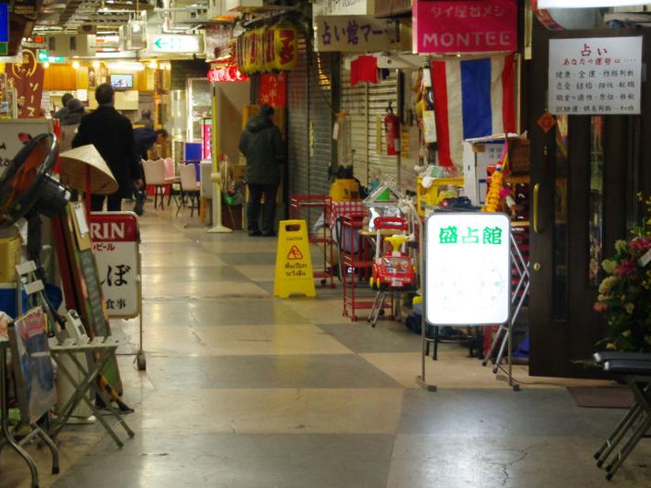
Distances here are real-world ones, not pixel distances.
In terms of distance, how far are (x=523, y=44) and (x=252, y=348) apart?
3480mm

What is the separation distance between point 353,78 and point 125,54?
22.0 metres

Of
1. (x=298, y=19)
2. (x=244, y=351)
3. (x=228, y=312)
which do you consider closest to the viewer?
(x=244, y=351)

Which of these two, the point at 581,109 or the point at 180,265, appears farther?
the point at 180,265

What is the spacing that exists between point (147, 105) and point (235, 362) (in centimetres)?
2757

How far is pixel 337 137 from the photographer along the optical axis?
17.3 metres

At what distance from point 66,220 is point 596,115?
3.57 meters

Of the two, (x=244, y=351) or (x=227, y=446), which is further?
(x=244, y=351)

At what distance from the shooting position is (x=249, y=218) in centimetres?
1974

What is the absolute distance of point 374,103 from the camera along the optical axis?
15389 millimetres

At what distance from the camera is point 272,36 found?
1808cm

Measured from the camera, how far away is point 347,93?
1695 cm

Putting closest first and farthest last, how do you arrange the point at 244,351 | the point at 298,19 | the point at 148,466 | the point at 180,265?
the point at 148,466, the point at 244,351, the point at 180,265, the point at 298,19

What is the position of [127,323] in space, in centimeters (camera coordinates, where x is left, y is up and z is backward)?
(188, -75, -1188)

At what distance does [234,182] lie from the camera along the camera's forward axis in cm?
2029

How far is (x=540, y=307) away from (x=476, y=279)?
0.52m

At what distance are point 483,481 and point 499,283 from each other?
2438 millimetres

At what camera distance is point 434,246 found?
8.63 m

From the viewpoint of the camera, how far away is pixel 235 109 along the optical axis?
70.2 ft

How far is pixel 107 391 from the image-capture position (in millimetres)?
7984

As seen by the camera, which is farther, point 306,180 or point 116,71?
point 116,71

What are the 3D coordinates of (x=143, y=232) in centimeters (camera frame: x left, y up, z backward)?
(299, 19, -2059)

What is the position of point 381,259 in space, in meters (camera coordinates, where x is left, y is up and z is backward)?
(-0.49, -0.14, -10.98)
